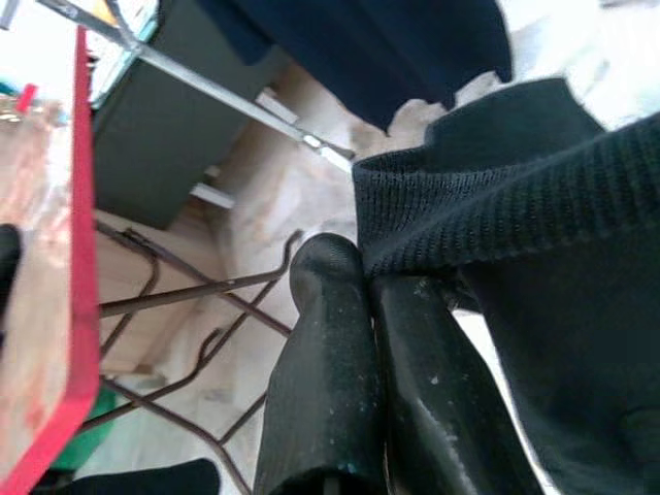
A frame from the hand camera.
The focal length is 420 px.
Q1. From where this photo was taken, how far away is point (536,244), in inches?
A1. about 2.8 inches

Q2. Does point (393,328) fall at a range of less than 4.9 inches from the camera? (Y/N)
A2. Y

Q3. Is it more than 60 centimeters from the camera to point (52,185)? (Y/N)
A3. N

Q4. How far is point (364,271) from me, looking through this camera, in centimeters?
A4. about 8.2 centimeters

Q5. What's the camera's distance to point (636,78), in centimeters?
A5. about 77.5 centimeters

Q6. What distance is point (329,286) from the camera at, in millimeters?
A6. about 76 millimeters

